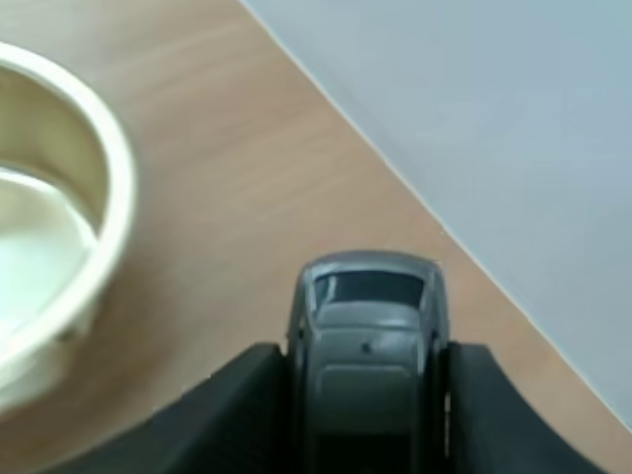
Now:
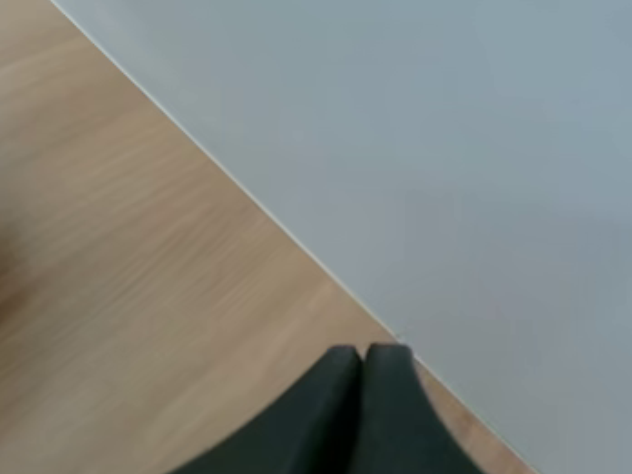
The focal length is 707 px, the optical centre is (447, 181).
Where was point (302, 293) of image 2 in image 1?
[522, 373]
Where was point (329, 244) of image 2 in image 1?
[569, 311]
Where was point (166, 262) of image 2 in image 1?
hidden
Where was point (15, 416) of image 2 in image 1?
out of view
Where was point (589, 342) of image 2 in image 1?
out of view
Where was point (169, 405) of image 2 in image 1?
out of view
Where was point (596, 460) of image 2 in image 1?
out of view
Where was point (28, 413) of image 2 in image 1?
out of view
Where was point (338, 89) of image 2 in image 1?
out of view
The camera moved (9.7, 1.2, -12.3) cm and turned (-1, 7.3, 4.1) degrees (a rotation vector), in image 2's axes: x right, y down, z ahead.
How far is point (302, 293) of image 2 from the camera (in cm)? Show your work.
In image 1: (522, 373)
Lens distortion: small
With the camera's turn undone = (522, 373) rotated by (1, -7.3, -4.1) degrees = (445, 356)
Shift in x = 445 − 302 = 143 px
Pixels from centre = 445 − 447 = -2 px
Depth = (focal length × move right − pixels from centre × move ahead) / shift = (707 × 9.7 − (-2) × (-12.3)) / 143 = (6857.9 − 24.6) / 143 = 6833.3 / 143 = 47.8 cm
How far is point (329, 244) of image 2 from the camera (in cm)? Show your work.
In image 1: (569, 311)
Lens distortion: small
With the camera's turn undone = (569, 311) rotated by (1, -7.3, -4.1) degrees = (486, 291)
Shift in x = 486 − 329 = 157 px
Pixels from centre = 486 − 447 = 39 px
Depth = (focal length × move right − pixels from centre × move ahead) / shift = (707 × 9.7 − 39 × (-12.3)) / 157 = (6857.9 − (-479.7)) / 157 = 7337.6 / 157 = 46.7 cm
